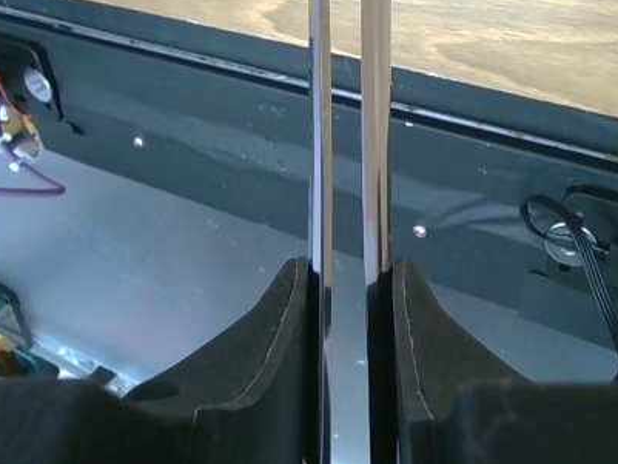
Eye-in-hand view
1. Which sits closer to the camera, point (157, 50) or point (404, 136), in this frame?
point (404, 136)
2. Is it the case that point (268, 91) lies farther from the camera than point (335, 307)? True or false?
false
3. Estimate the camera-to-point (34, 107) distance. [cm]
54.4 cm
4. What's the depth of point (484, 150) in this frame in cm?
32.8 cm
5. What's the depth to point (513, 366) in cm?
42.4 cm
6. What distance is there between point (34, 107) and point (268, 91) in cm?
26.2 cm
